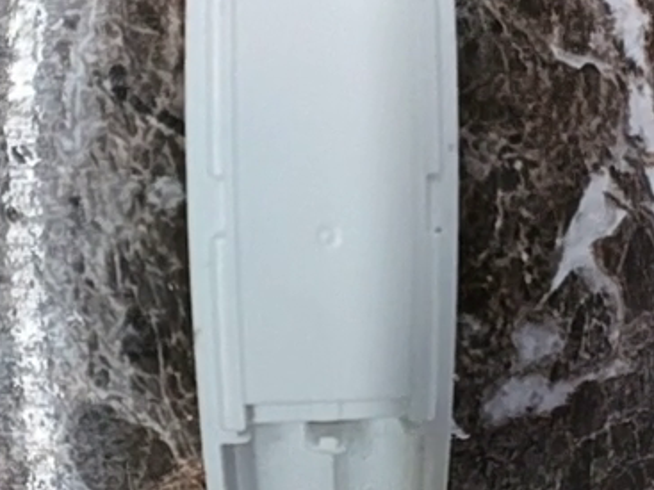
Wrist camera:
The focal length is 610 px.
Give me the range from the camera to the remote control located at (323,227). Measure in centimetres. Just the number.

6.2

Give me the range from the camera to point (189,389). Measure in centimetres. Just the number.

8.7

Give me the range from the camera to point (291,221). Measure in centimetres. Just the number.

6.2

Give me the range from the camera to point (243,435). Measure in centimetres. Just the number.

6.5

